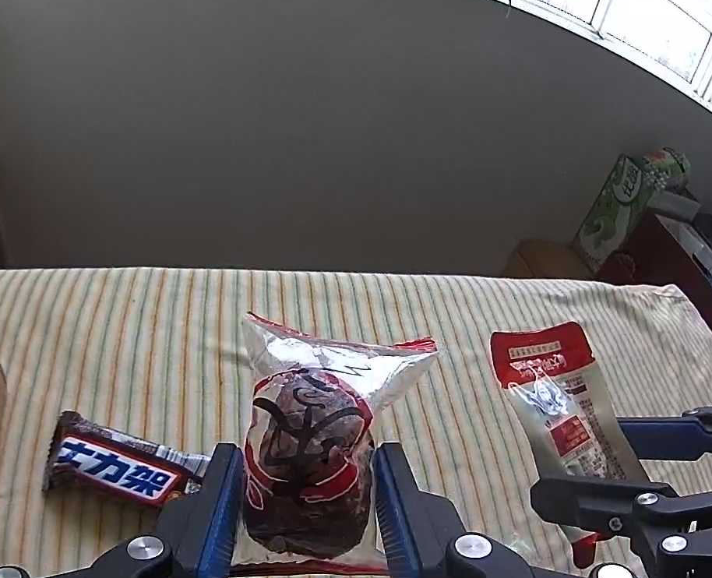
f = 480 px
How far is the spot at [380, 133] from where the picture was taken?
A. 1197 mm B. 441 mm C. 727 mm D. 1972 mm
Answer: C. 727 mm
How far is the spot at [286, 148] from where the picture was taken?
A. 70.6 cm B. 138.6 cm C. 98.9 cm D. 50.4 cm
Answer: A. 70.6 cm
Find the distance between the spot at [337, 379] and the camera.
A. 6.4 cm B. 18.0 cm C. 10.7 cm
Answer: C. 10.7 cm
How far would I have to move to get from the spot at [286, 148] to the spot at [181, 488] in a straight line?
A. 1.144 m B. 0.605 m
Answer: B. 0.605 m
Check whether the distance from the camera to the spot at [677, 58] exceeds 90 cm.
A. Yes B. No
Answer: A. Yes
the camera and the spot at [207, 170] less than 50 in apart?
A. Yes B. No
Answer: A. Yes
